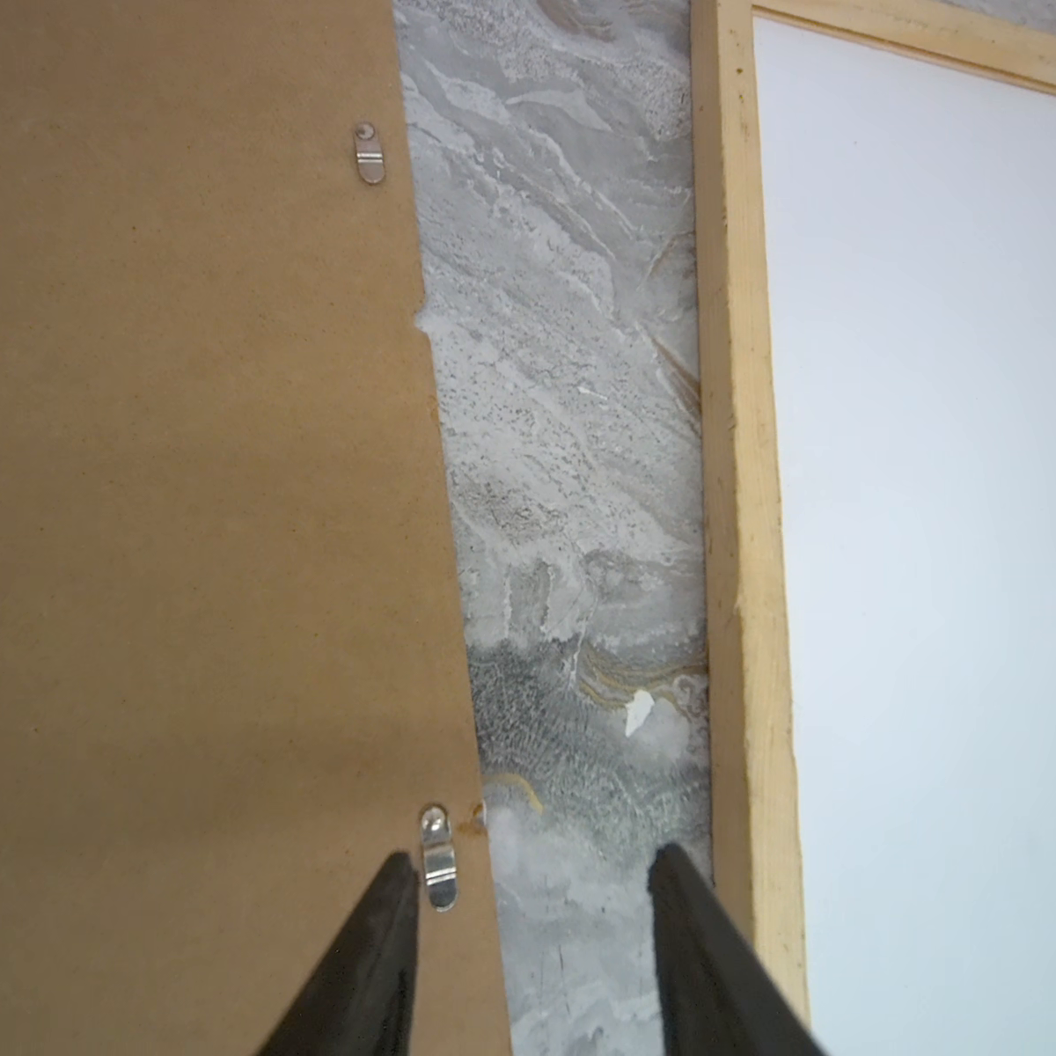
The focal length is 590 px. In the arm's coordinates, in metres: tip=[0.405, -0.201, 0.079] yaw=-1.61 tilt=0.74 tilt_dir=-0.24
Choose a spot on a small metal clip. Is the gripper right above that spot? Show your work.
Small metal clip: at (436, 826)
Where the gripper would land: (481, 817)
Offset right in the image ≈ -0.012 m
Offset up in the image ≈ -0.001 m
Image right, in the arm's axes = (cos(yaw), sin(yaw)) = (cos(-1.61), sin(-1.61)) = (-0.039, -0.999)
Image up, in the arm's axes = (-sin(yaw), cos(yaw)) = (0.999, -0.039)
Move = offset right × image right + offset up × image up = -0.012 × (-0.039, -0.999) + (-0.001) × (0.999, -0.039) = (-0.001, 0.012) m
Target = tip + move = (0.405, -0.201) + (-0.001, 0.012) = (0.404, -0.189) m
Distance to move = √((-0.001)² + 0.012²) = 0.012 m
Lined up (within 0.02 m)? 0.012 < 0.02, so yes
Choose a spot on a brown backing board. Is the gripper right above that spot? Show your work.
Brown backing board: at (90, 672)
Where the gripper would land: (481, 817)
Offset right in the image ≈ -0.098 m
Offset up in the image ≈ 0.034 m
Image right, in the arm's axes = (cos(yaw), sin(yaw)) = (cos(-1.61), sin(-1.61)) = (-0.039, -0.999)
Image up, in the arm's axes = (-sin(yaw), cos(yaw)) = (0.999, -0.039)
Move = offset right × image right + offset up × image up = -0.098 × (-0.039, -0.999) + 0.034 × (0.999, -0.039) = (0.038, 0.097) m
Target = tip + move = (0.405, -0.201) + (0.038, 0.097) = (0.443, -0.104) m
Distance to move = √(0.038² + 0.097²) = 0.104 m
Lined up (within 0.02 m)? 0.104 ≥ 0.02, so no
